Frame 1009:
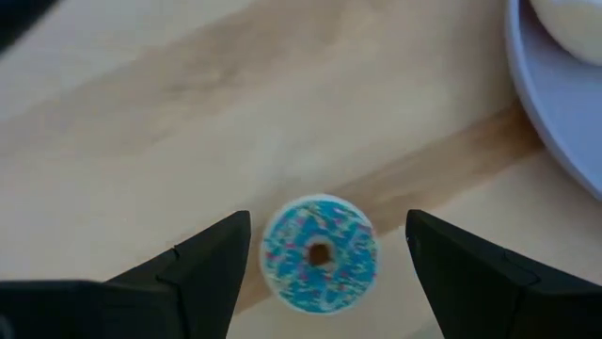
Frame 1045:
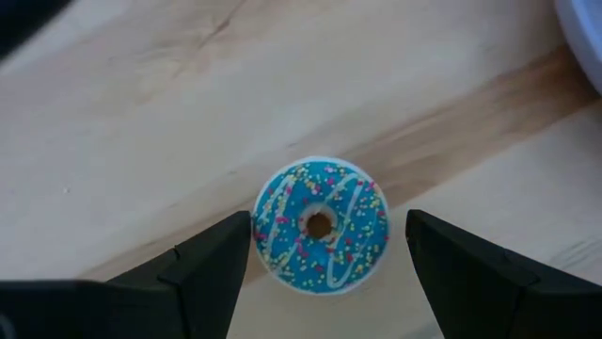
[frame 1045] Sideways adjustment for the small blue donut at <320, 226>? The left/right gap between the gripper fingers and the small blue donut at <320, 226> measures 0.004 meters left.
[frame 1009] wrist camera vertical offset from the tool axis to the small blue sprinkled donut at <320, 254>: From the hand camera's perspective, the small blue sprinkled donut at <320, 254> is offset from the gripper centerline by 0.006 meters down.
